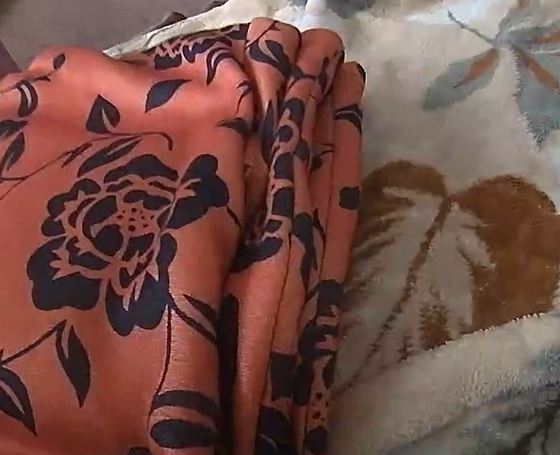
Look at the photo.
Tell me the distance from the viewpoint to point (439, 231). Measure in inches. The depth is 7.0 inches.
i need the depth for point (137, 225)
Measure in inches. Somewhere near 5.5 inches.
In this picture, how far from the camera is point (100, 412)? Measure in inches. The depth is 4.2 inches.
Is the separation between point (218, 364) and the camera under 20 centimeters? yep
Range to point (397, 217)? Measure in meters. Approximately 0.186 meters.
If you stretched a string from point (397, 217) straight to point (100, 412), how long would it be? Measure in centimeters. I get 13.6 centimeters.
